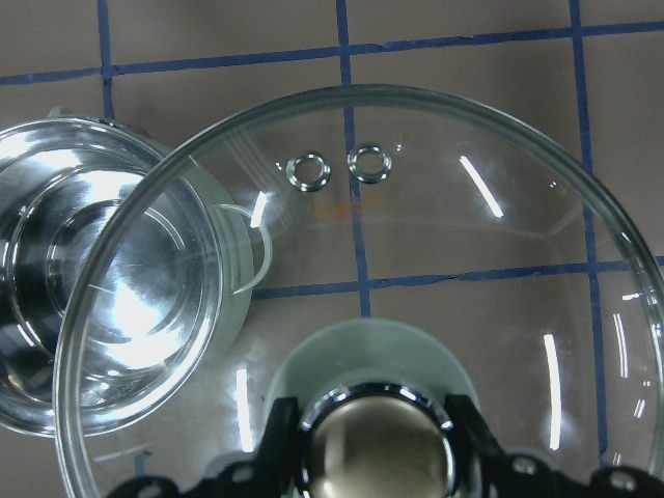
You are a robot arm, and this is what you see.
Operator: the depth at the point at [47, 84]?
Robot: ~488 millimetres
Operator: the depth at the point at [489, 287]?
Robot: ~489 millimetres
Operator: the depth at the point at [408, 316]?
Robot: ~490 millimetres
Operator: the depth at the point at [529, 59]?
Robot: ~485 millimetres
